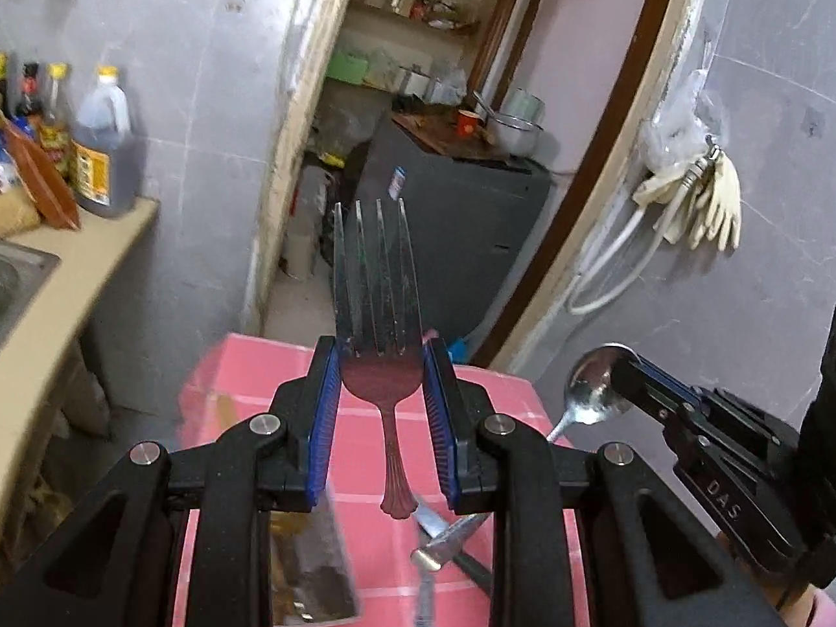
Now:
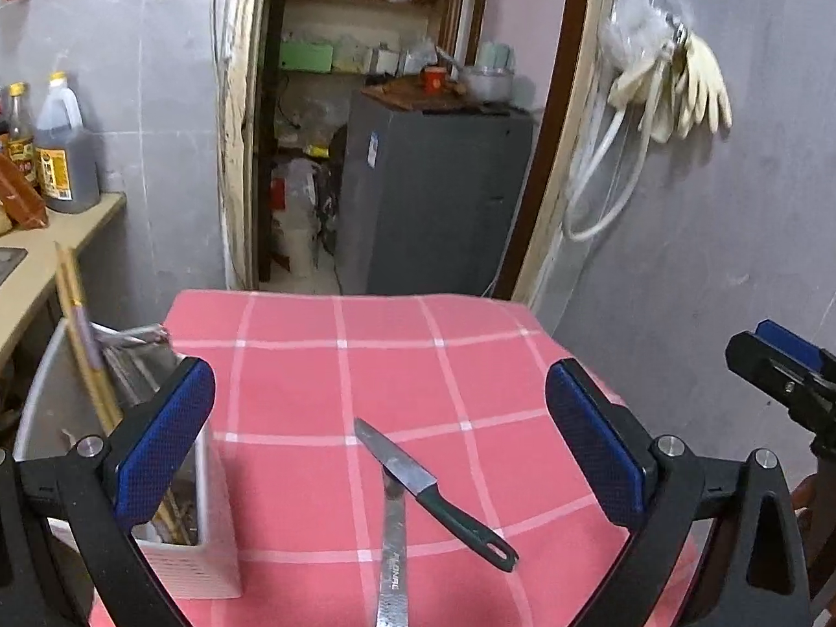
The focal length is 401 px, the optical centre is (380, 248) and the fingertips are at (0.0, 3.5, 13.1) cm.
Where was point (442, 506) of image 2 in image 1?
[464, 558]
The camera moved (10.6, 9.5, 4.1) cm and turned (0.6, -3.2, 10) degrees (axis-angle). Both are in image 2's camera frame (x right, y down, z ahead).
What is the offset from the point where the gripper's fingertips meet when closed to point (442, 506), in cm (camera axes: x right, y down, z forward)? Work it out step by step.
Same point in image 1: (464, 558)
Lens distortion: too large to triangulate
Depth ≈ 26.0 cm
Right of the camera ≈ 4.8 cm
Down from the camera ≈ 20.0 cm
Offset = (right, down, depth) − fingertips = (4.8, 20.0, 26.0) − (0.0, 3.5, 13.1) = (4.8, 16.5, 12.9) cm
Is that point where the fingertips would close? no
